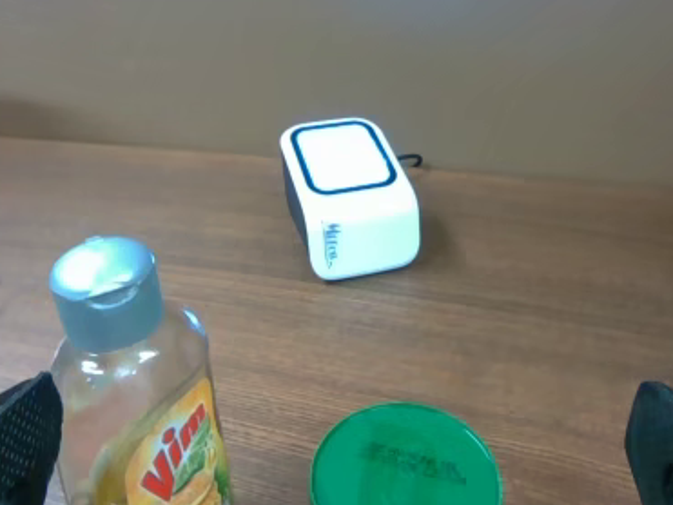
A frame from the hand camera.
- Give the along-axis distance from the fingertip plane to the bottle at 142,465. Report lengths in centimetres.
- About 6.6 centimetres.
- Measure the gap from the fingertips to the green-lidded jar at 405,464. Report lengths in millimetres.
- Around 127 millimetres to the green-lidded jar at 405,464.
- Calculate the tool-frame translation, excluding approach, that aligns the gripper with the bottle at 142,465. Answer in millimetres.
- You'd move 67 millimetres left and 90 millimetres down.
